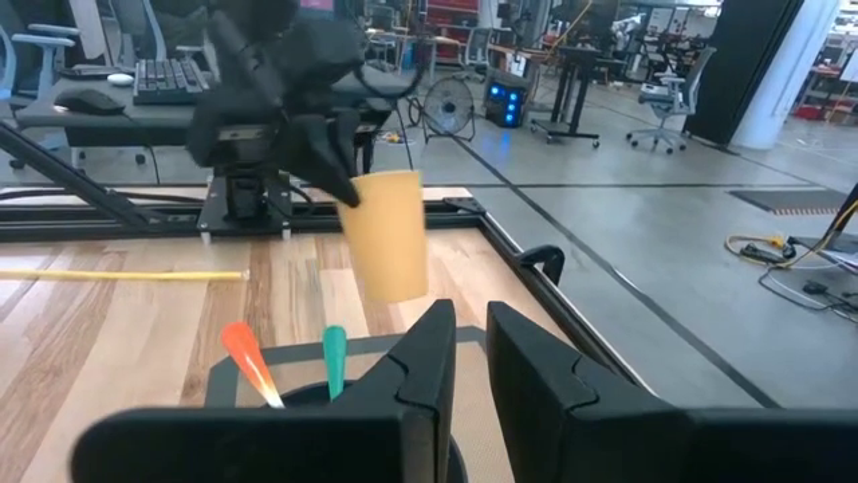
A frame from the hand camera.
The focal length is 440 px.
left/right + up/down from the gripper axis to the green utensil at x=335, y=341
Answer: Shift 78 millimeters left and 120 millimeters down.
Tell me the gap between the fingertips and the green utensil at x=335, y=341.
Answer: Looks like 224 millimeters.
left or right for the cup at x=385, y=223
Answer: Looks like left.
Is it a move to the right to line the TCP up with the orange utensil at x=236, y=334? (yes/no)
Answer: No.
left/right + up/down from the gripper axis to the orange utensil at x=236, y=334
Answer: Shift 143 millimeters left and 106 millimeters down.
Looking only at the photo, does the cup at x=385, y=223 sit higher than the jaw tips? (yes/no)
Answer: Yes.
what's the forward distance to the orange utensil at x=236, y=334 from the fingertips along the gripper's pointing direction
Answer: Approx. 159 millimeters.
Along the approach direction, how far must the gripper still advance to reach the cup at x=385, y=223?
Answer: About 240 millimeters.
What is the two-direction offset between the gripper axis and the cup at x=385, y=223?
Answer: Go 47 millimeters left and 53 millimeters down.
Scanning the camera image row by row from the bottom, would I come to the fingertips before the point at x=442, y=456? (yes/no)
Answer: No.
